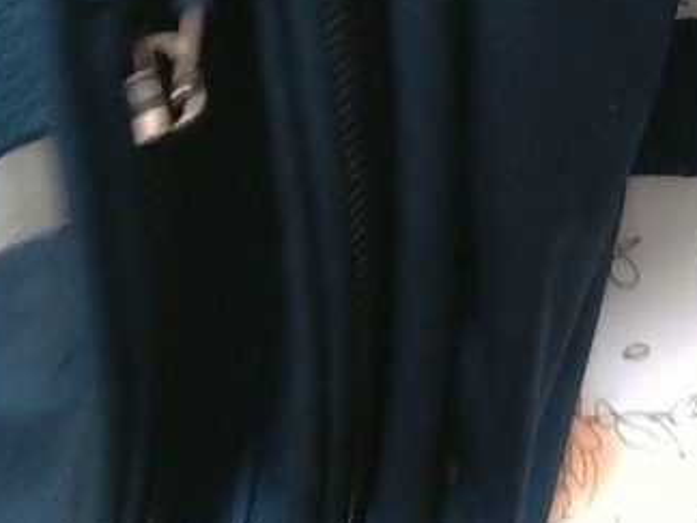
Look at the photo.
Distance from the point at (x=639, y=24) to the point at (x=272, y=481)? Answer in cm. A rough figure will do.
Approximately 8cm.

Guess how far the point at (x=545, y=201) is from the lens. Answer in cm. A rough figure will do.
Approximately 11cm.

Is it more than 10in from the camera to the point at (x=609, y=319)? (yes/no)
No.

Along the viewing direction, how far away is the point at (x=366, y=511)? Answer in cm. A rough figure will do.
Approximately 13cm.

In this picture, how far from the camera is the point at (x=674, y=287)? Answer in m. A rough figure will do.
Approximately 0.13m.

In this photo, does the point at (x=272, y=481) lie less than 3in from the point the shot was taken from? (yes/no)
No.

